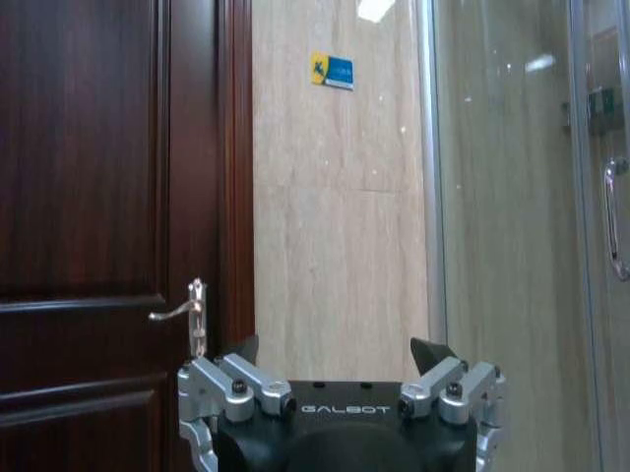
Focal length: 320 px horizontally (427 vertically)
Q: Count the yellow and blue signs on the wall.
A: One
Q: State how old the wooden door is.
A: Can't tell from the photo
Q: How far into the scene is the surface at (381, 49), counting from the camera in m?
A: 0.933 meters
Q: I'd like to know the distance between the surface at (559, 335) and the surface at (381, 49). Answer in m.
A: 0.699 meters
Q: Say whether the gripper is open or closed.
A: Open
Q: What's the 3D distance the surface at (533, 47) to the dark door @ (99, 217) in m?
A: 1.008 meters
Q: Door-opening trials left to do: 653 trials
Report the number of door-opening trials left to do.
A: 653 trials
